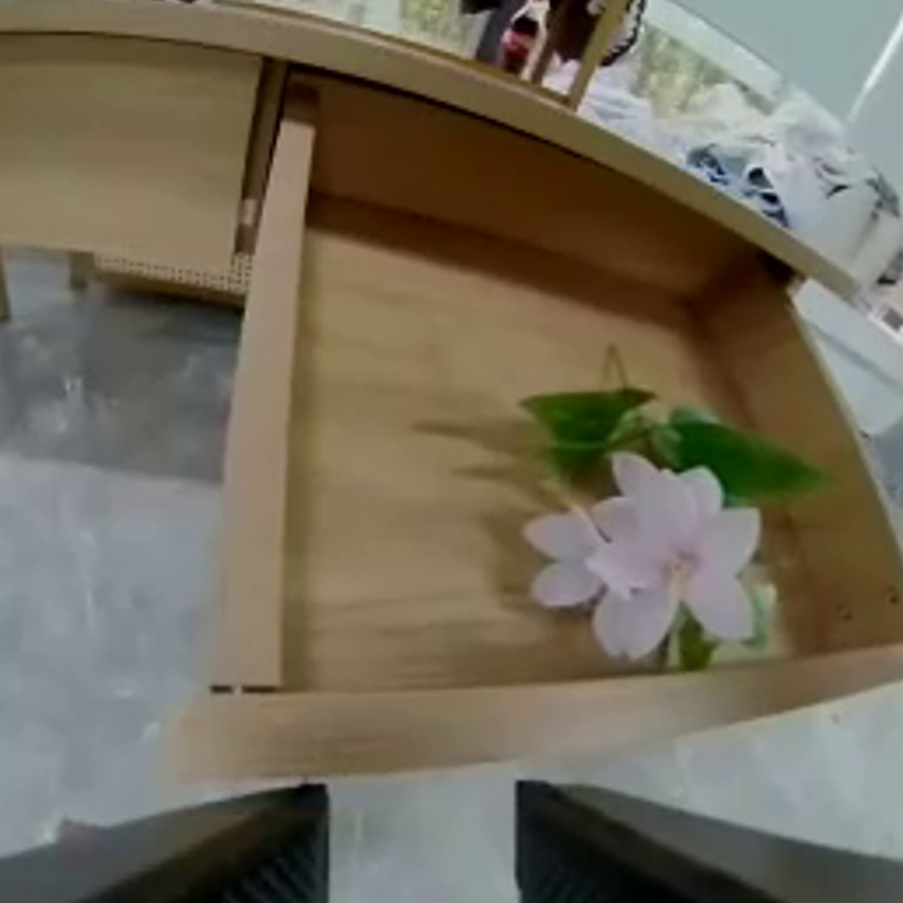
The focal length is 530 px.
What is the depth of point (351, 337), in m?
0.25
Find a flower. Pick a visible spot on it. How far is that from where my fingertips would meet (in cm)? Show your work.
Where the fingertips would meet: pixel (454, 773), depth ~ 11.0 cm
Flower: pixel (673, 544), depth ~ 18.8 cm
Forward = object depth - fingertip depth = 18.8 - 11.0 = 7.8 cm
Right of the fingertips ~ 8.8 cm
Down from the fingertips ~ -4.8 cm
Distance = sqrt(forward**2 + right**2 + down**2) = sqrt(7.8**2 + 8.8**2 + (-4.8)**2) = 12.7 cm
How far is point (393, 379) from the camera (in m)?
0.25
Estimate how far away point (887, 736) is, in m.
0.67
